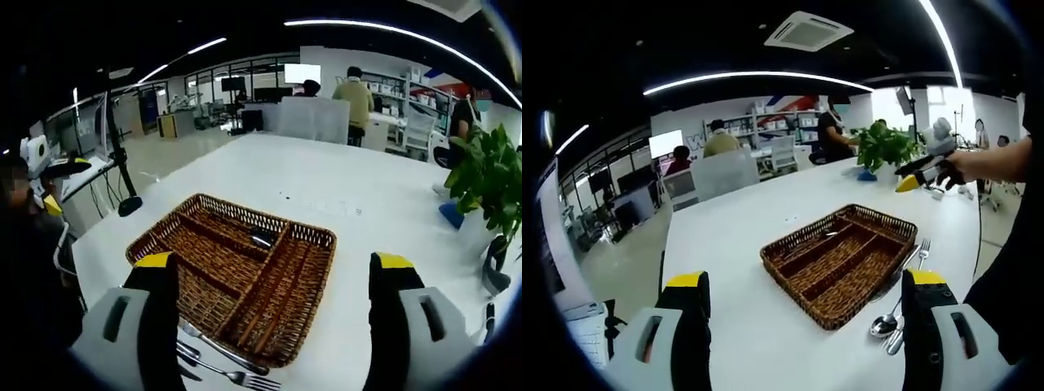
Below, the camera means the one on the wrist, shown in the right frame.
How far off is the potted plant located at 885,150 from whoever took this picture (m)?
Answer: Approx. 0.73 m
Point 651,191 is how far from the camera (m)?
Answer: Approx. 3.05 m
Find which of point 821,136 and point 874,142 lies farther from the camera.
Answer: Point 821,136
